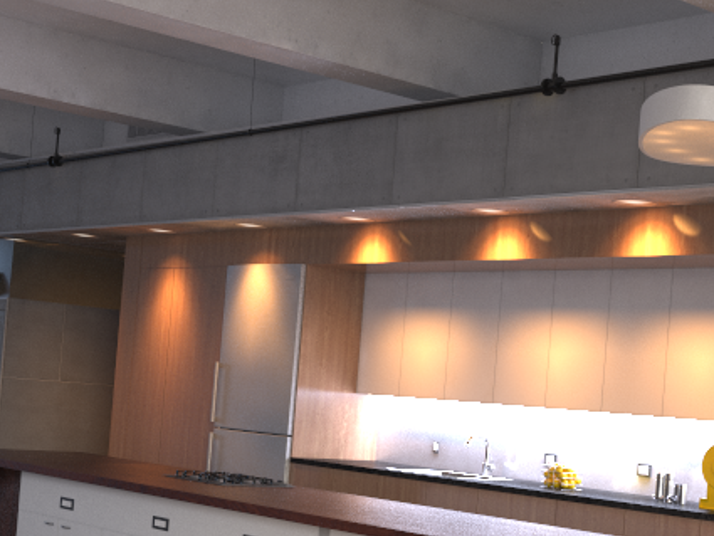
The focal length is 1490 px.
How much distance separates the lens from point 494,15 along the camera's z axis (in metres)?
9.45

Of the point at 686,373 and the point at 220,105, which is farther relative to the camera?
the point at 220,105

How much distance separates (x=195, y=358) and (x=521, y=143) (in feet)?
13.7

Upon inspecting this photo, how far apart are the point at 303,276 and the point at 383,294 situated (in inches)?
24.3

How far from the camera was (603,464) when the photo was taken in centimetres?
940

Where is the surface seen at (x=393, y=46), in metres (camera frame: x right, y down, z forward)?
(0.23, -1.34, 9.17)

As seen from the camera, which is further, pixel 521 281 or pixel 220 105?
pixel 220 105

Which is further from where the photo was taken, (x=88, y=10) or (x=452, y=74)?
(x=452, y=74)

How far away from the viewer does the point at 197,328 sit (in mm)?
11807

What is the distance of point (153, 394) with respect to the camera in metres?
12.2

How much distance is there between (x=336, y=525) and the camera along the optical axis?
6657 millimetres

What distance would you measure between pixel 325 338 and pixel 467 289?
124cm

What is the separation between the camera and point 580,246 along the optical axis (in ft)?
28.7

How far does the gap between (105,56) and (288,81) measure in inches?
60.3

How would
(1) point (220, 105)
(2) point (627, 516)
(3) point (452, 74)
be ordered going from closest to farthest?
1. (2) point (627, 516)
2. (3) point (452, 74)
3. (1) point (220, 105)

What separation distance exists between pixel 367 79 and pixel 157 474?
273 centimetres

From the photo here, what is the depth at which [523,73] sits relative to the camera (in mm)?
9865

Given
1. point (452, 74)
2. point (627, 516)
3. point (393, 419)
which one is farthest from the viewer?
point (393, 419)

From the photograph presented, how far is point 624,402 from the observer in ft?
29.6

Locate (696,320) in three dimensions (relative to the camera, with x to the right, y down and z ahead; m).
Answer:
(2.00, 0.31, 8.68)

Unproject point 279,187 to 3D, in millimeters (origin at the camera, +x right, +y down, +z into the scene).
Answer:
(-525, -546, 10316)

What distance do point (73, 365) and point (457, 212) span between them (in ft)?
18.2

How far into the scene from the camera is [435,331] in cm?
1045
